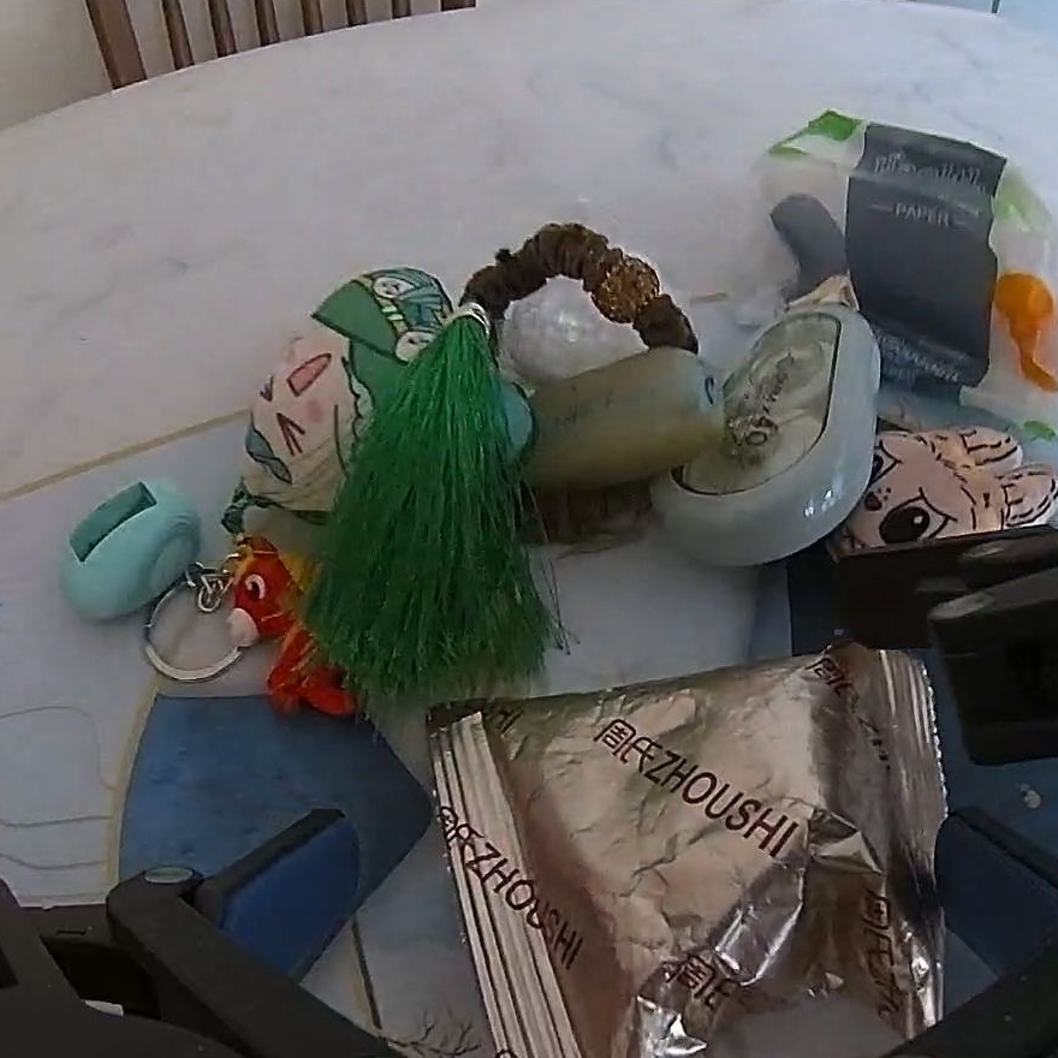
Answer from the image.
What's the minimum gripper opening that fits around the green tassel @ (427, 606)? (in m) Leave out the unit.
0.041
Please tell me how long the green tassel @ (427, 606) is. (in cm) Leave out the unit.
6.1
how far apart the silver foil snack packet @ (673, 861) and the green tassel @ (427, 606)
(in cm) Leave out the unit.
7.1
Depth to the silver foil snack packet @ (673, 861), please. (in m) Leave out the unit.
0.132
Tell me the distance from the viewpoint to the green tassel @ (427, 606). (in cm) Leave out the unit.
16.9
